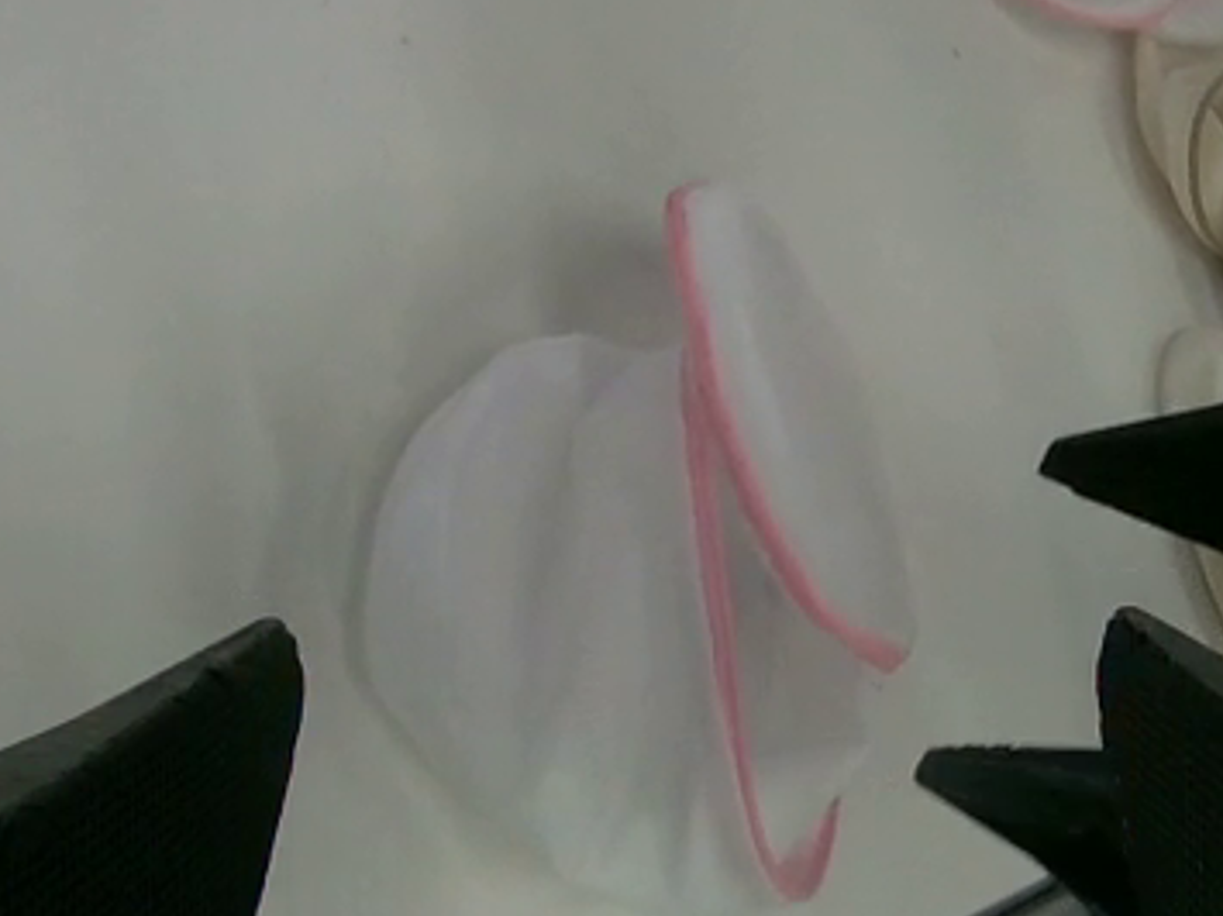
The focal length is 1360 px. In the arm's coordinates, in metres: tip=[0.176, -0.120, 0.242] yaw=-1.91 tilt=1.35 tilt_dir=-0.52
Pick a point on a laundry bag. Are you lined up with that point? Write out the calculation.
Laundry bag: at (614, 631)
Spot straight below the gripper: (76, 861)
Error right in the image ≈ 0.106 m
Error up in the image ≈ 0.060 m
Image right, in the arm's axes = (cos(yaw), sin(yaw)) = (cos(-1.91), sin(-1.91)) = (-0.333, -0.943)
Image up, in the arm's axes = (-sin(yaw), cos(yaw)) = (0.943, -0.333)
Move = error right × image right + error up × image up = 0.106 × (-0.333, -0.943) + 0.060 × (0.943, -0.333) = (0.021, -0.120) m
Goal = tip + move = (0.176, -0.120) + (0.021, -0.120) = (0.197, -0.240) m
Length of the move = √(0.021² + (-0.120)²) = 0.122 m
Lined up (within 0.02 m)? 0.122 ≥ 0.02, so no
